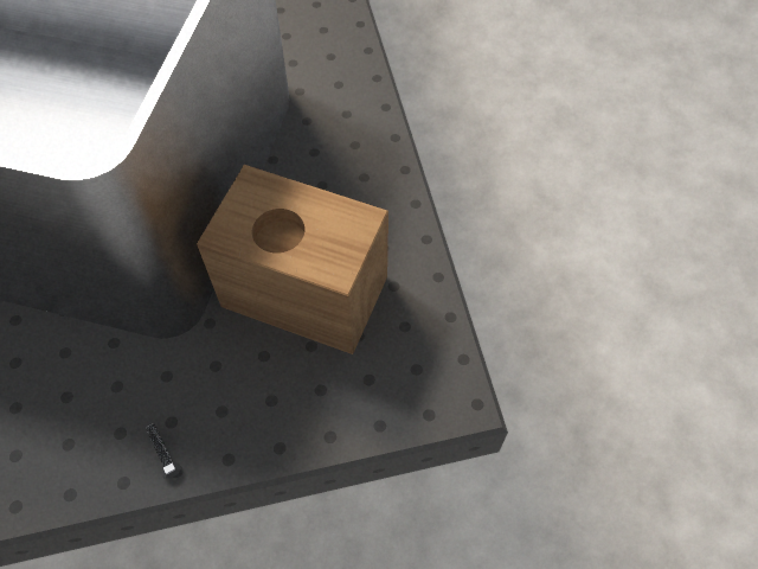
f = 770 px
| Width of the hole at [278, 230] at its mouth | 2.0 cm |
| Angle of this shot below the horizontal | 61° |
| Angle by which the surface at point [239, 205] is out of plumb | 90° |
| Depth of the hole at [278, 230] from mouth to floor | 0.8 cm |
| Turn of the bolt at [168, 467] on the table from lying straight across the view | 59° |
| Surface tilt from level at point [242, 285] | 90° |
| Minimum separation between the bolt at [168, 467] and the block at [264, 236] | 5.6 cm |
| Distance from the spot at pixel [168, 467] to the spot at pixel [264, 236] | 9.4 cm |
